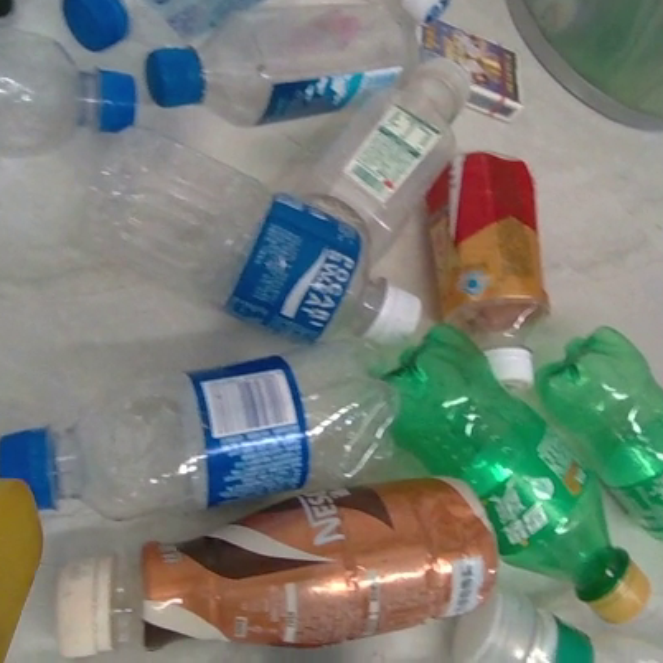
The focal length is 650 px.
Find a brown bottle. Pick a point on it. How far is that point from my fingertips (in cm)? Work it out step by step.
Where the fingertips would meet: at (360, 514), depth: about 9.3 cm
Brown bottle: at (314, 583), depth: about 23.5 cm
Ahead = object depth - fingertip depth = 23.5 - 9.3 = 14.2 cm
Right of the fingertips: about -1.6 cm
Down from the fingertips: about 7.9 cm
Total distance = sqrt(ahead^2 + right^2 + down^2) = sqrt(14.2^2 + (-1.6)^2 + 7.9^2) = 16.3 cm
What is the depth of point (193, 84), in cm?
33.7
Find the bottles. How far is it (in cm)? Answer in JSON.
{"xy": [249, 434], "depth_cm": 24.8}
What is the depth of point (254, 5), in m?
0.418
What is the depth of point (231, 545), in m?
0.241
